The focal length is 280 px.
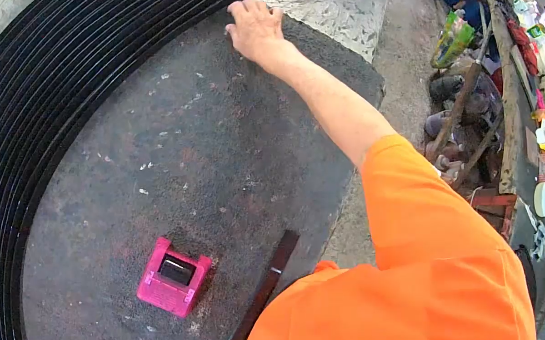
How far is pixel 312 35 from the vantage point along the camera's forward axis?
535 millimetres

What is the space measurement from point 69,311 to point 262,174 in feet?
1.531

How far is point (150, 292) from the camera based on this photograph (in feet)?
1.295

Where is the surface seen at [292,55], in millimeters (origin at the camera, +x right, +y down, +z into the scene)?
(34, -176, 408)

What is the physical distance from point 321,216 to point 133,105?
0.397 metres

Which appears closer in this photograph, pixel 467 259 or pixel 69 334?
pixel 467 259

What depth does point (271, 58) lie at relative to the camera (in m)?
0.419

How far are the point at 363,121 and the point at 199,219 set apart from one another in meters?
0.305

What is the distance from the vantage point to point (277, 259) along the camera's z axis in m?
0.482

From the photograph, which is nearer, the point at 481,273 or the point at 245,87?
the point at 481,273

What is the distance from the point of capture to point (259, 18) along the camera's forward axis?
0.432 meters

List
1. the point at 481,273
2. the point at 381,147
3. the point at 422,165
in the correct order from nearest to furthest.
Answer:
1. the point at 481,273
2. the point at 422,165
3. the point at 381,147

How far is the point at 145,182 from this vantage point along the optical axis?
0.443 m

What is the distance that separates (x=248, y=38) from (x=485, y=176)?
2066 mm

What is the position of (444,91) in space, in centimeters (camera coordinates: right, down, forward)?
(115.7, -50.6, 155.2)

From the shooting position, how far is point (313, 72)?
1.266ft

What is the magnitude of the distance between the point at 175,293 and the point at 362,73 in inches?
21.80

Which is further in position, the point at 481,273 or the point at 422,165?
the point at 422,165

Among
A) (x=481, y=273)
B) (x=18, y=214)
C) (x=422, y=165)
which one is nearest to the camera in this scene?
(x=481, y=273)

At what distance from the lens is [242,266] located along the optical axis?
466 mm

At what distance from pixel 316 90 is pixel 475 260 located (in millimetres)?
297

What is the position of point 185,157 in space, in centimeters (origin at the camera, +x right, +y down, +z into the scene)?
(-14.7, -2.1, 46.0)

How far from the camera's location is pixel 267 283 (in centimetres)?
47.2
